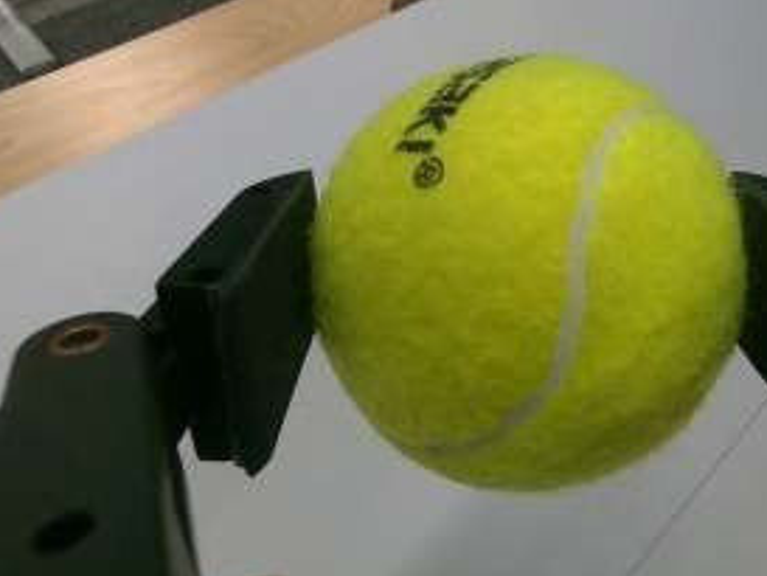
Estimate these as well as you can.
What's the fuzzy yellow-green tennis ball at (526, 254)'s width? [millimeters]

66 mm.

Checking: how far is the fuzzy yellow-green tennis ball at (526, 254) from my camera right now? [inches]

3.1 in.

